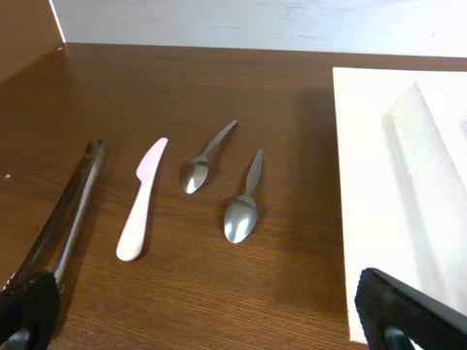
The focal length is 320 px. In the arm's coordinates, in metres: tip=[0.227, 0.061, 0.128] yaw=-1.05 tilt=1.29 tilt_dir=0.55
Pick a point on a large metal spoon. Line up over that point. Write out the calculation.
Large metal spoon: at (240, 217)
Spot straight below the gripper: below the image
Gap right in the image ≈ 0.018 m
Gap up in the image ≈ 0.130 m
Image right, in the arm's axes = (cos(yaw), sin(yaw)) = (cos(-1.05), sin(-1.05)) = (0.498, -0.867)
Image up, in the arm's axes = (-sin(yaw), cos(yaw)) = (0.867, 0.498)
Move = gap right × image right + gap up × image up = 0.018 × (0.498, -0.867) + 0.130 × (0.867, 0.498) = (0.122, 0.049) m
New position = tip + move = (0.227, 0.061) + (0.122, 0.049) = (0.349, 0.110) m
Distance to move = √(0.122² + 0.049²) = 0.131 m
Already lined up (within 0.02 m)? 0.131 ≥ 0.02, so no
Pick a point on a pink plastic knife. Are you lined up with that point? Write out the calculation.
Pink plastic knife: at (132, 236)
Spot straight below the gripper: below the image
Gap right in the image ≈ -0.076 m
Gap up in the image ≈ 0.120 m
Image right, in the arm's axes = (cos(yaw), sin(yaw)) = (cos(-1.05), sin(-1.05)) = (0.498, -0.867)
Image up, in the arm's axes = (-sin(yaw), cos(yaw)) = (0.867, 0.498)
Move = gap right × image right + gap up × image up = -0.076 × (0.498, -0.867) + 0.120 × (0.867, 0.498) = (0.066, 0.126) m
New position = tip + move = (0.227, 0.061) + (0.066, 0.126) = (0.293, 0.187) m
Distance to move = √(0.066² + 0.126²) = 0.142 m
Lined up (within 0.02 m)? 0.142 ≥ 0.02, so no
